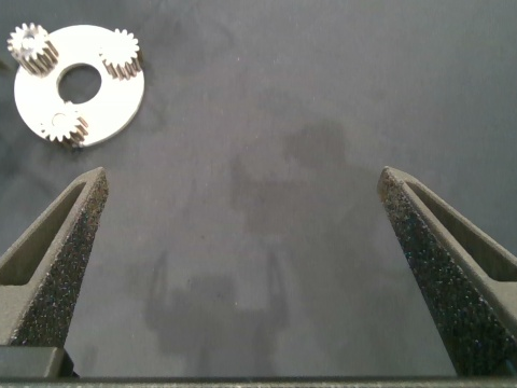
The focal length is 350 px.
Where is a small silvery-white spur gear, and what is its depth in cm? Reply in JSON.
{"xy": [66, 130], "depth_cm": 34.7}
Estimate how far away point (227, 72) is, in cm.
37.9
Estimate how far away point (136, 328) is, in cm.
33.0
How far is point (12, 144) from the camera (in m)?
0.37
